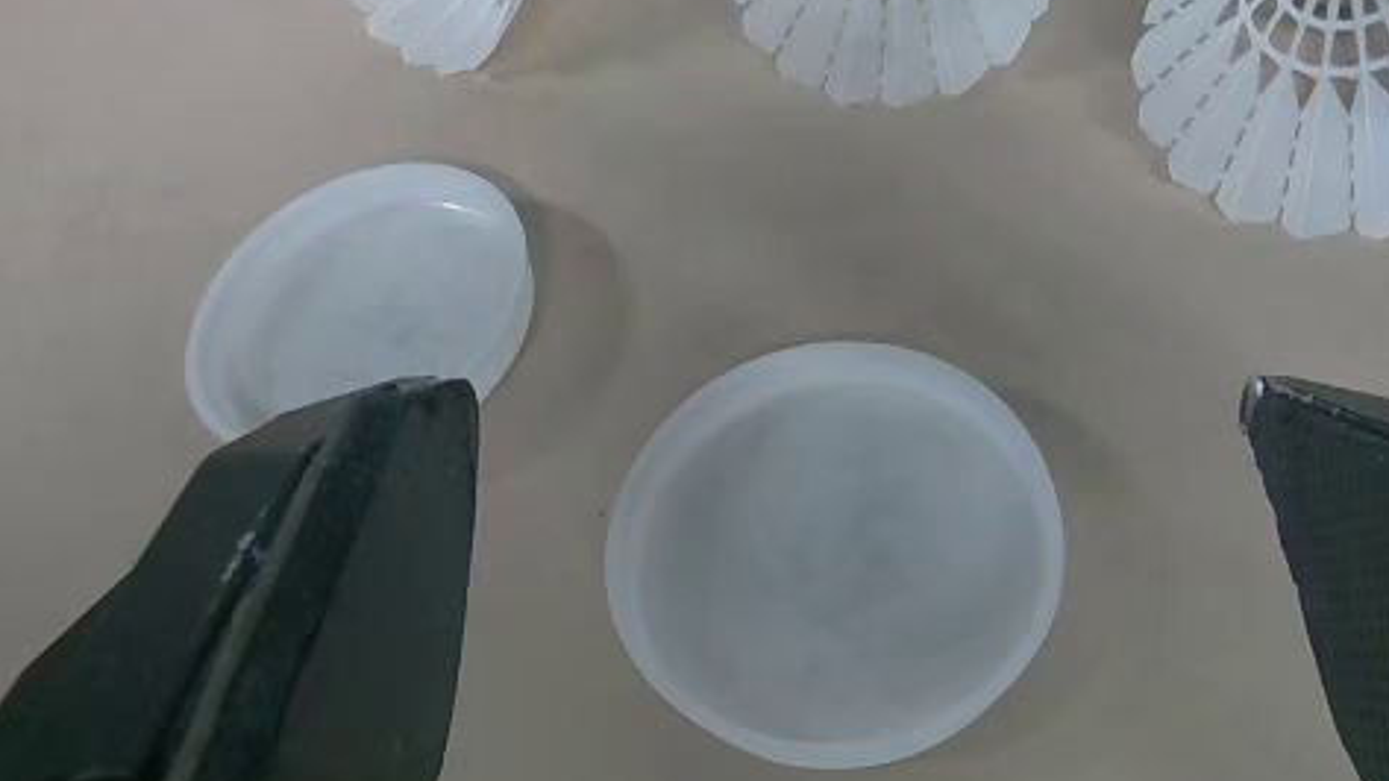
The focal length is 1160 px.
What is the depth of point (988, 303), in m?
0.19
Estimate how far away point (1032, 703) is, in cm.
14.7
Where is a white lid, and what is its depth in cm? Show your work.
Location: (392, 274)
Opposite edges: (195, 321), (525, 267)
Apparent span = √((525 − 195)² + (321 − 267)²) = 334 px
Physical span ≈ 6.5 cm
Depth = focal length × physical span / apparent span = 1160 × 6.5 / 334 = 22.6 cm
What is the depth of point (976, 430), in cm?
17.4
